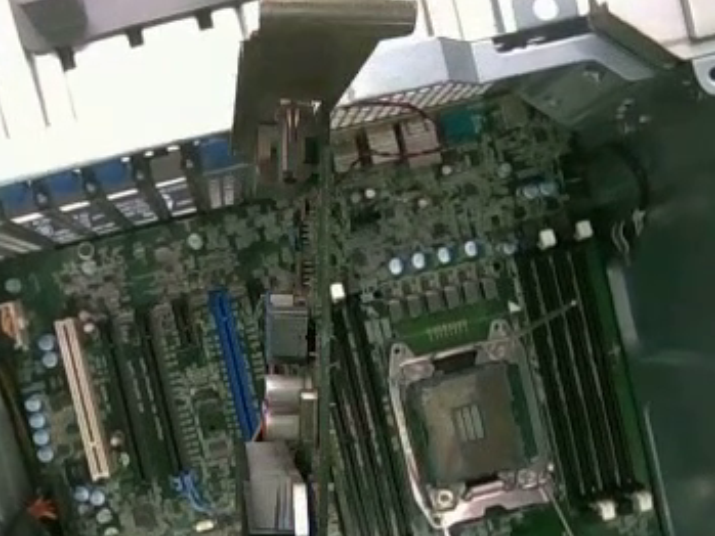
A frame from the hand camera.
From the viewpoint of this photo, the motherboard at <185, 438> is 41.9 cm away.
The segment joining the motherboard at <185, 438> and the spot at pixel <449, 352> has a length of 14.9 cm.
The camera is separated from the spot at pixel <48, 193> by 31.0 cm.
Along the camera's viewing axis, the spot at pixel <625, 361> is 46.0 cm out.
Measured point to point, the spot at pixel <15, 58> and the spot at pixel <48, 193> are 17.4 cm apart.
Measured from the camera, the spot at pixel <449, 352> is 44.3 cm away.
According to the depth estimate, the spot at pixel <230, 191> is 38.2 cm from the camera.
